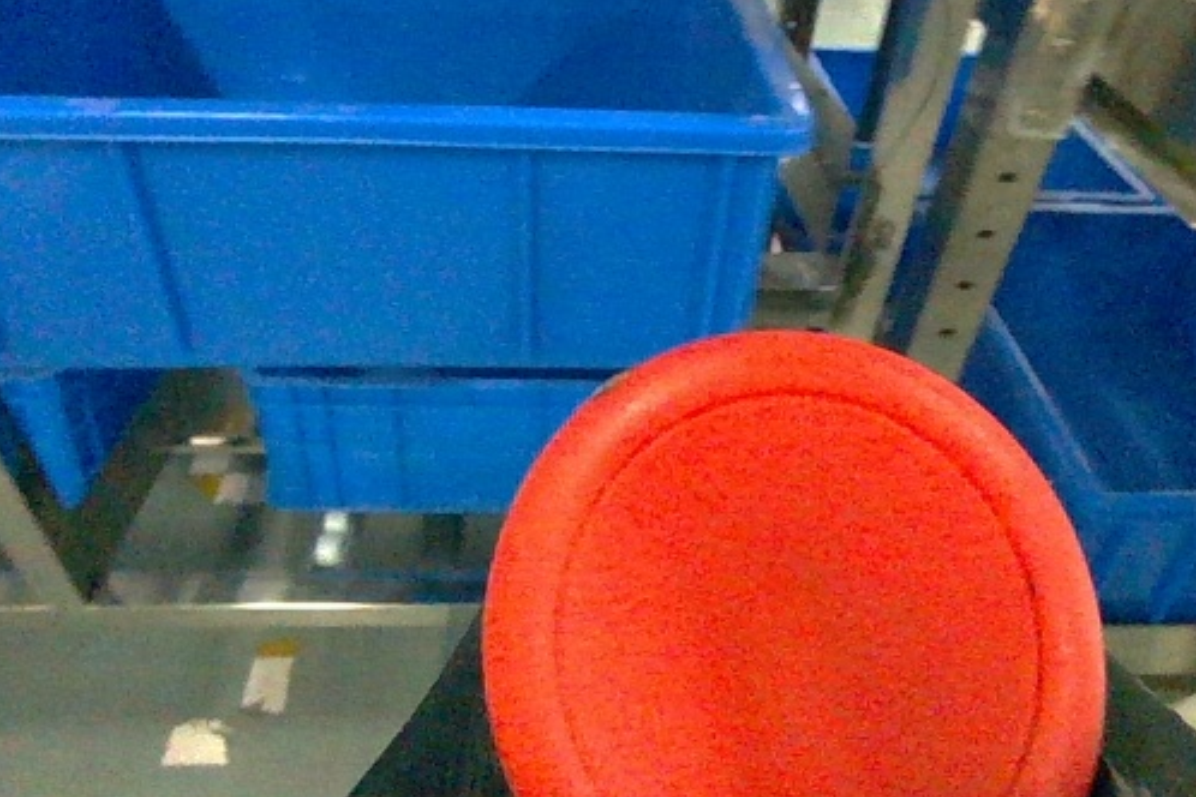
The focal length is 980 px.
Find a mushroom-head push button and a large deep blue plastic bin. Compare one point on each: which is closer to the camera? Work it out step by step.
Mushroom-head push button: at (798, 584), depth ≈ 6.7 cm
Large deep blue plastic bin: at (323, 171), depth ≈ 43.6 cm
Depths: 6.7 < 43.6
Answer: mushroom-head push button
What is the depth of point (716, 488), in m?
0.067
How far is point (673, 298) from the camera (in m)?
0.499
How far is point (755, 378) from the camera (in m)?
0.067
